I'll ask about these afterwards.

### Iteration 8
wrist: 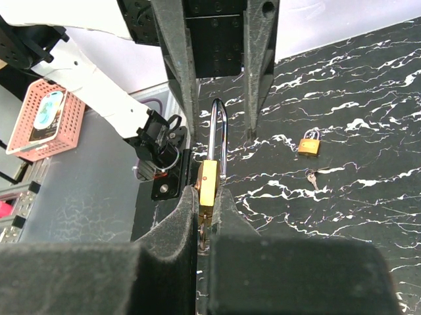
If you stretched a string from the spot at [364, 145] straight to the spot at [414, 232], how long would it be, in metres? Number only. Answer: 0.17
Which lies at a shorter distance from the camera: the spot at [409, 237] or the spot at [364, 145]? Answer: spot at [409, 237]
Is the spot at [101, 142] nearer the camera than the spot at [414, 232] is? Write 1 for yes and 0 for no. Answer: 0
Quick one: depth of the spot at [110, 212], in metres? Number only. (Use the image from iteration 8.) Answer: 0.68
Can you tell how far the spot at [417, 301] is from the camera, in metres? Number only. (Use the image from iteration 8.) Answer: 0.35

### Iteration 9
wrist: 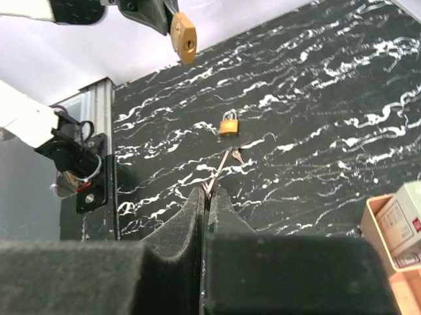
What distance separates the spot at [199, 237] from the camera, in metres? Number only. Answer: 0.09
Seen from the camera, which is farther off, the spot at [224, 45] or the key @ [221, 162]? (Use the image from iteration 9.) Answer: spot at [224, 45]
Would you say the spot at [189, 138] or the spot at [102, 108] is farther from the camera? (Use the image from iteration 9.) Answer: spot at [102, 108]
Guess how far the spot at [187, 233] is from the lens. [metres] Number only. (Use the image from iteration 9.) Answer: 0.08
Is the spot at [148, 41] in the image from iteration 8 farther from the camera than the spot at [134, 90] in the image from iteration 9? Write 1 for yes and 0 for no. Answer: 0
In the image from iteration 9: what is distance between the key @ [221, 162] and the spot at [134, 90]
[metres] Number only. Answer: 0.36
